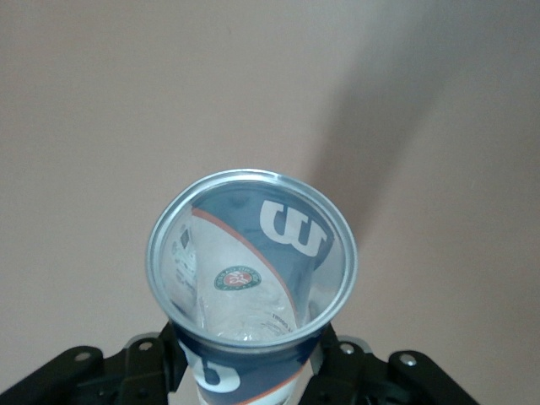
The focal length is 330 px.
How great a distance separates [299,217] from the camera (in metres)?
0.138

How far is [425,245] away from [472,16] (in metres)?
0.227

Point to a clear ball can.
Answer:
[251, 270]

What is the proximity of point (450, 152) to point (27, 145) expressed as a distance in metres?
0.478

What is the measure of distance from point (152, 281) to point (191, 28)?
1.023 ft

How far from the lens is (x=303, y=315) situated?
155 millimetres

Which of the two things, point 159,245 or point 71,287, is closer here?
point 159,245

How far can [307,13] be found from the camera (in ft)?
1.043

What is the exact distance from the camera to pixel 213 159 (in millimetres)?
364

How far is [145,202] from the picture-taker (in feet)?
1.265

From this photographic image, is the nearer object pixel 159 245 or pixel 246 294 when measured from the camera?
pixel 159 245

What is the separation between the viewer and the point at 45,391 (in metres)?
0.090

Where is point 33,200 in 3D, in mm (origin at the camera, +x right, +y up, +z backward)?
(-298, 7, -403)

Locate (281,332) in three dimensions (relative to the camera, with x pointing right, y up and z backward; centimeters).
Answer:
(0.4, -6.5, -16.8)

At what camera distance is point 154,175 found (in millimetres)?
376

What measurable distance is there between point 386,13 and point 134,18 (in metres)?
0.255

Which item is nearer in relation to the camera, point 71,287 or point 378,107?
point 378,107

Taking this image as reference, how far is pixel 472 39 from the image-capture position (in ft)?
1.004
